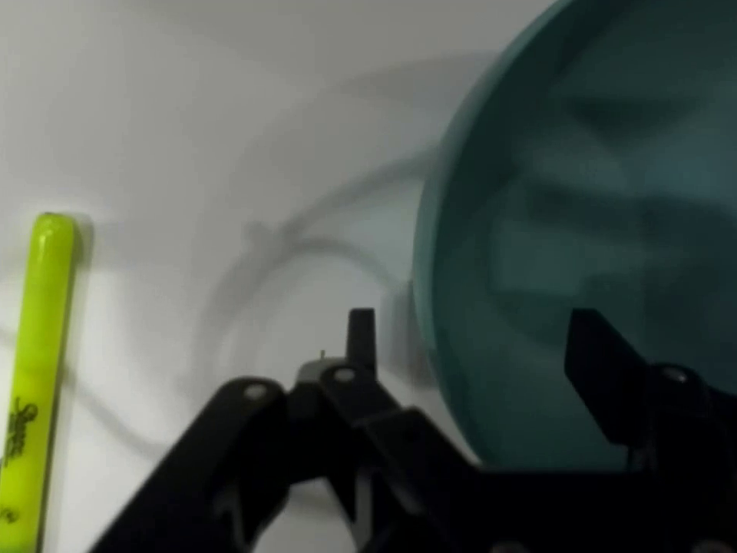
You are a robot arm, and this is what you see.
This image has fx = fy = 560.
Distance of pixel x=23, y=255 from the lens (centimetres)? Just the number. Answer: 19.0
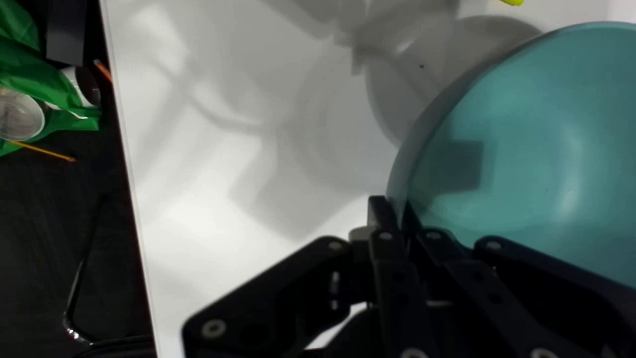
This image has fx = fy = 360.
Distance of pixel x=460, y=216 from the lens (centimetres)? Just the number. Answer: 20.7
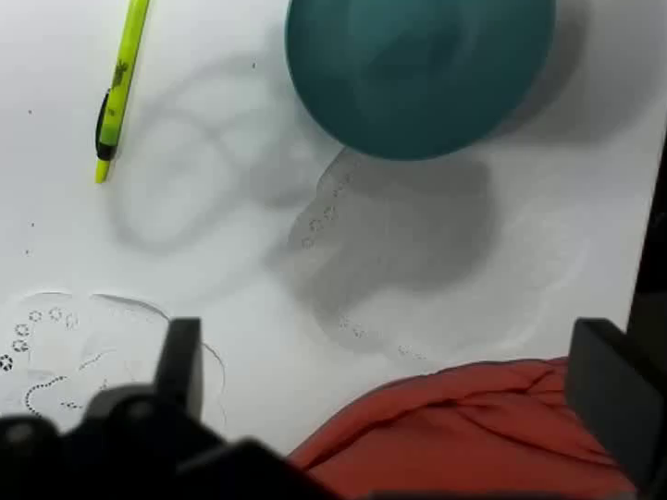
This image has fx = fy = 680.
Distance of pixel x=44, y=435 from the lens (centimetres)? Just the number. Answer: 10.2
